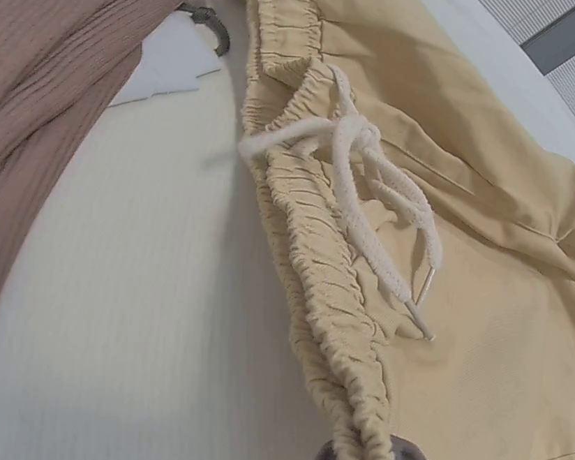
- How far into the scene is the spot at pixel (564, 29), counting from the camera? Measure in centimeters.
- 101.4 centimeters.
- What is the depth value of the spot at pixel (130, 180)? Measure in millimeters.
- 123 millimeters.
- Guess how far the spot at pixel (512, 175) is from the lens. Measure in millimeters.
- 190 millimeters.
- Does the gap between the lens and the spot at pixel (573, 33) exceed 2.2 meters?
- Nope.
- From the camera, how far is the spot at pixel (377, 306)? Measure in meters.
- 0.116 meters.
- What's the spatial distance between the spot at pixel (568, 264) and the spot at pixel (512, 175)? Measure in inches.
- 4.2 inches.
